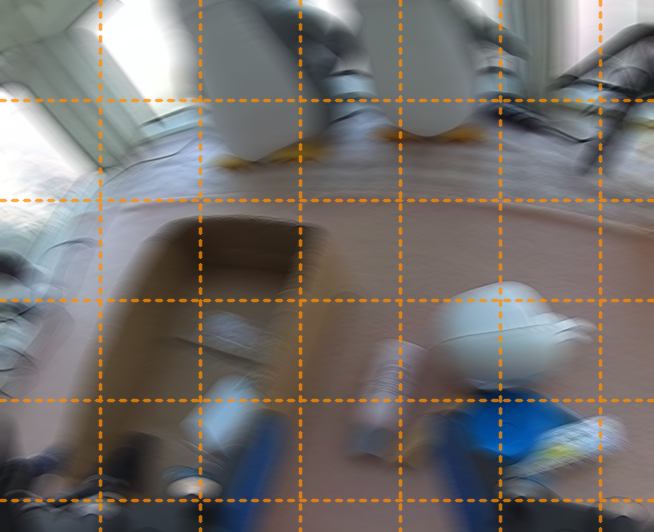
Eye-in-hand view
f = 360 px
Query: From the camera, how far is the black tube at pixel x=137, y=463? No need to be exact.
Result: 0.23 m
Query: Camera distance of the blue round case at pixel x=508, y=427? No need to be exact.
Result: 0.16 m
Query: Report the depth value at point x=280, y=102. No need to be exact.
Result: 0.35 m
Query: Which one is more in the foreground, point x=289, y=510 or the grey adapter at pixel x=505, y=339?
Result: the grey adapter at pixel x=505, y=339
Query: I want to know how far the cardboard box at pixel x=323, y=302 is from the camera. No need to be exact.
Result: 0.23 m
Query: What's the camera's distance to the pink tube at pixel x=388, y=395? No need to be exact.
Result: 0.20 m
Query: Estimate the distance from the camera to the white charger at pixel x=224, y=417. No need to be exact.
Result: 0.21 m
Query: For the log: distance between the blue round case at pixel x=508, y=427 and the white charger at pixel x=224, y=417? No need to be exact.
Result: 0.17 m
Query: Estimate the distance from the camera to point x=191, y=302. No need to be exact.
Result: 0.31 m
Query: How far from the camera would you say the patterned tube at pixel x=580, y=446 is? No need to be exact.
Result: 0.14 m
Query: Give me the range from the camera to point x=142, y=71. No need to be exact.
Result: 0.52 m
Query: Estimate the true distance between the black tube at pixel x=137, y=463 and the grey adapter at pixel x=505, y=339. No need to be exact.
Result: 0.28 m
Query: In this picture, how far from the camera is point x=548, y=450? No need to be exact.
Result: 0.15 m
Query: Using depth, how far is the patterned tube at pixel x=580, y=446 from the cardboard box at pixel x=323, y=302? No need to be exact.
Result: 0.18 m
